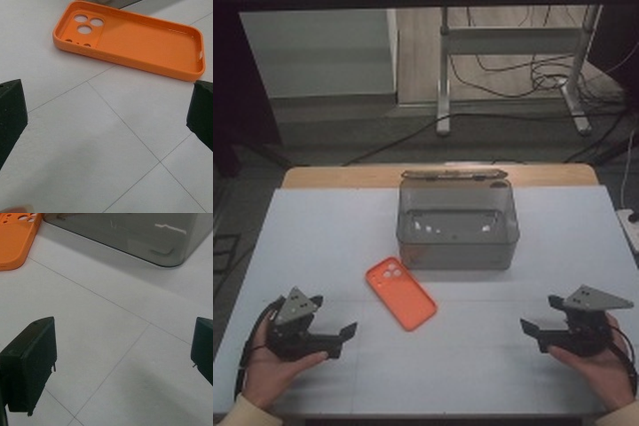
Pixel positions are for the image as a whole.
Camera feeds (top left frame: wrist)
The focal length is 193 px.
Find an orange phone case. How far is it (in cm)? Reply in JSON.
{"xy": [134, 37], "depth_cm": 21.2}
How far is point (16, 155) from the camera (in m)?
0.14
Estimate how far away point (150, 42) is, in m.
0.21
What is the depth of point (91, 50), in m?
0.19
